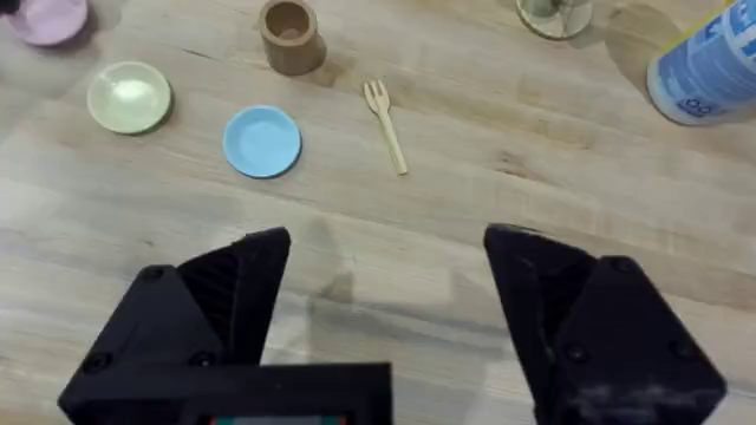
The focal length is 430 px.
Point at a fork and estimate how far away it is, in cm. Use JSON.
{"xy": [376, 93], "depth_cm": 48.5}
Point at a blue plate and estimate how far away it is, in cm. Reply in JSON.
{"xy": [261, 133], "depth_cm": 45.8}
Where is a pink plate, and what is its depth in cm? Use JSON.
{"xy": [49, 21], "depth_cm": 45.4}
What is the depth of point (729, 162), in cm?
53.5
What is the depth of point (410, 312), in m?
0.44
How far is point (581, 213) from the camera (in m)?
0.49
